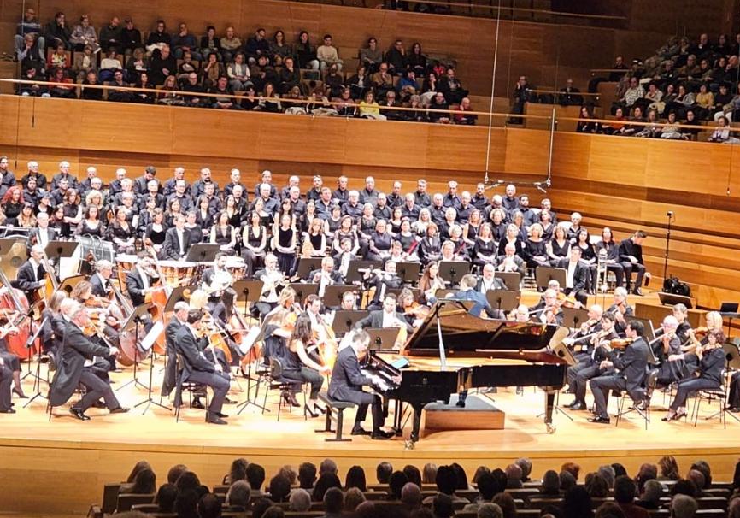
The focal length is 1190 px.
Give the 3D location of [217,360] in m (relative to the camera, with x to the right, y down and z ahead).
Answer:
(-1.47, 0.98, 11.52)

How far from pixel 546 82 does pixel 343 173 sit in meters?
5.14

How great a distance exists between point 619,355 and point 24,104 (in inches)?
463

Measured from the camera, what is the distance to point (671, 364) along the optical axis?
12.7 metres

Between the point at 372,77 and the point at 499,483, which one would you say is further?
the point at 372,77

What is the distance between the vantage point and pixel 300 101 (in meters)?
20.2

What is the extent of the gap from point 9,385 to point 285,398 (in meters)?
2.67

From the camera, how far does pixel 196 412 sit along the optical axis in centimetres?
1163

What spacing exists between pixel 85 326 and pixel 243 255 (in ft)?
18.2

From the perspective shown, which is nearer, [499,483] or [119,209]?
[499,483]

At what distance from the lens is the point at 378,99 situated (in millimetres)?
21410

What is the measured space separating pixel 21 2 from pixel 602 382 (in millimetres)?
14241

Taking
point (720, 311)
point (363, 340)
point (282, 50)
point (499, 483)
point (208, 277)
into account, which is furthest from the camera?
point (282, 50)

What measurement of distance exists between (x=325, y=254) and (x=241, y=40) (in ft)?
24.0

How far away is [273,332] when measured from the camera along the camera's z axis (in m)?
11.8

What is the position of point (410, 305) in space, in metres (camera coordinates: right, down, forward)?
(0.45, 0.51, 13.03)

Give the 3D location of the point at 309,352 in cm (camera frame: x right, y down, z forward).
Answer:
(-59, 92, 1172)

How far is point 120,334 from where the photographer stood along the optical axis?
38.2 feet

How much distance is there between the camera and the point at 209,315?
11.6 metres

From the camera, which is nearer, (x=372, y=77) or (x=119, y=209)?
(x=119, y=209)

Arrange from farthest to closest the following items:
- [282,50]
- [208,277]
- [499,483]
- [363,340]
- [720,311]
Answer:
[282,50], [720,311], [208,277], [363,340], [499,483]

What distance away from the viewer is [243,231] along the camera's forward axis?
54.5ft

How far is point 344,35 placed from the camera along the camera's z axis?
22877 mm
